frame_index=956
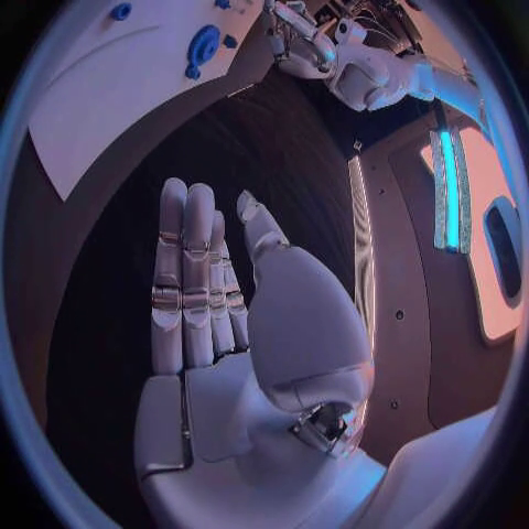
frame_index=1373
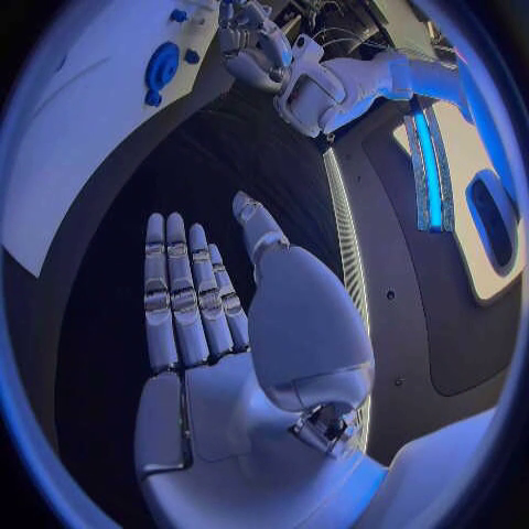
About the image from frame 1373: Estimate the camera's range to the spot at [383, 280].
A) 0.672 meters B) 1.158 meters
B) 1.158 meters

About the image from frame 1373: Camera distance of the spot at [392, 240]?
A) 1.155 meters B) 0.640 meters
A) 1.155 meters

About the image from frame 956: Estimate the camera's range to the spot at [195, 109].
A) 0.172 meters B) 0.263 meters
B) 0.263 meters

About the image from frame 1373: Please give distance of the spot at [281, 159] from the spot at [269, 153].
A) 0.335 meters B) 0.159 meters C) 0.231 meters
B) 0.159 meters

